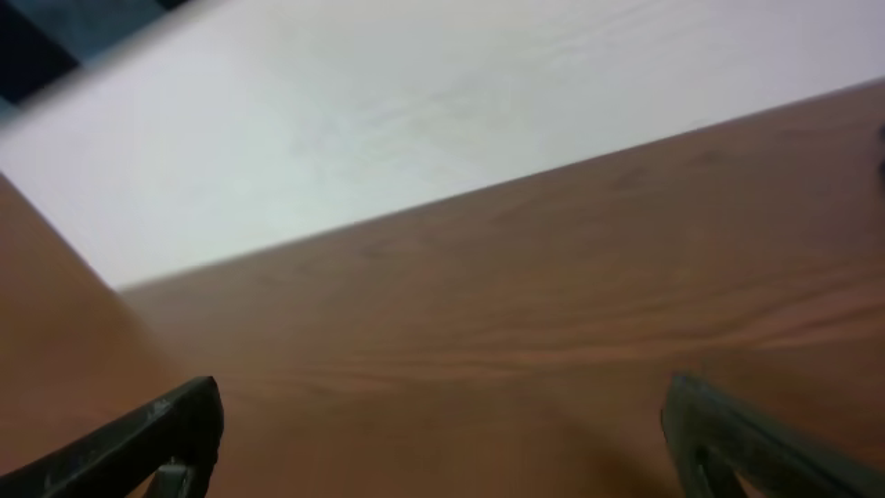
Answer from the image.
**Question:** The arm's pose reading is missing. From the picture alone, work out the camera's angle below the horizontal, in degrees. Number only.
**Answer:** 27

